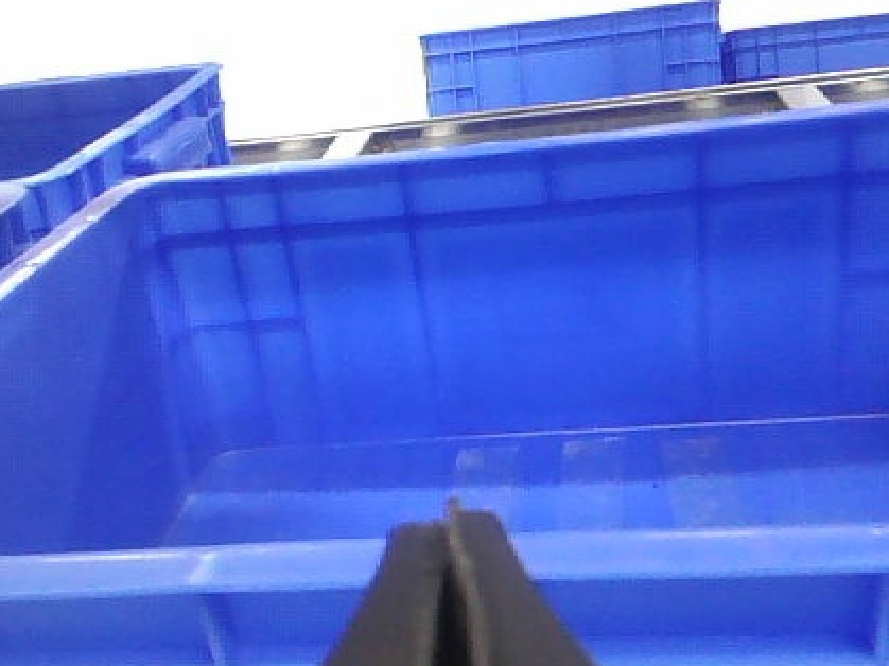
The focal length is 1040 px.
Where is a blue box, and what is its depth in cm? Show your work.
Pixel: (660, 47)
Endpoints: (427, 76), (720, 41)
Size in the image = √((720 − 427)² + (76 − 41)²) = 295 px
Real size ≈ 41.6 cm
Distance = focal length × real size ÷ size in the image = 1040 × 41.6 ÷ 295 = 146.7 cm
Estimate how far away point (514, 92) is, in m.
1.510
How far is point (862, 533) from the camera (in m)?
0.205
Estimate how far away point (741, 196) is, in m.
0.487
